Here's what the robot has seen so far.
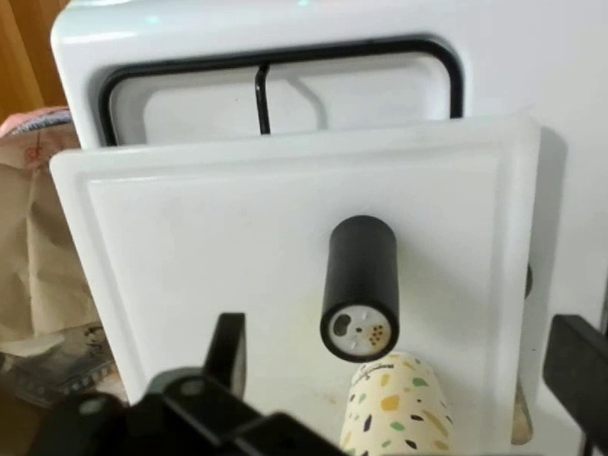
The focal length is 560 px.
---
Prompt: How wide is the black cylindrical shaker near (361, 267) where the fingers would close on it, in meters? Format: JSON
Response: {"value_m": 0.036}

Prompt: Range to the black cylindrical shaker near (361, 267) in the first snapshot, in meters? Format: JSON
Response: {"value_m": 0.281}

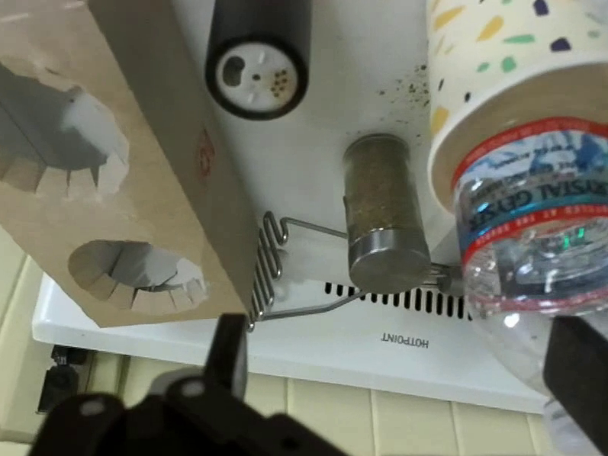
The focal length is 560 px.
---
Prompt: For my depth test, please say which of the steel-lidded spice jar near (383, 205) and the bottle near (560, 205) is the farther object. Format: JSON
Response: {"value": "steel-lidded spice jar"}

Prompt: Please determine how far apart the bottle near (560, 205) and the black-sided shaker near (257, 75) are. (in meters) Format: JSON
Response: {"value_m": 0.111}

